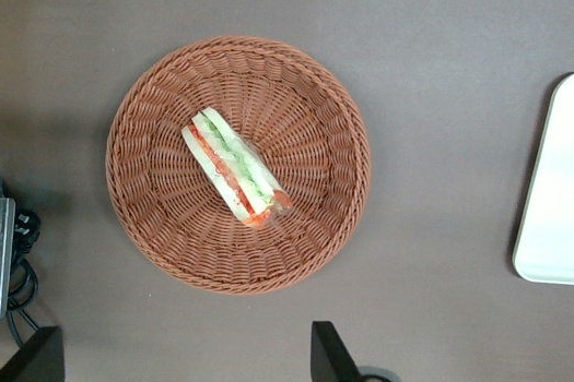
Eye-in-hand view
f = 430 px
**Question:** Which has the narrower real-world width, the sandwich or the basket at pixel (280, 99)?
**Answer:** The sandwich

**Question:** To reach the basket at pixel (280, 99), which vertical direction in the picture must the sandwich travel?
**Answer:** Up

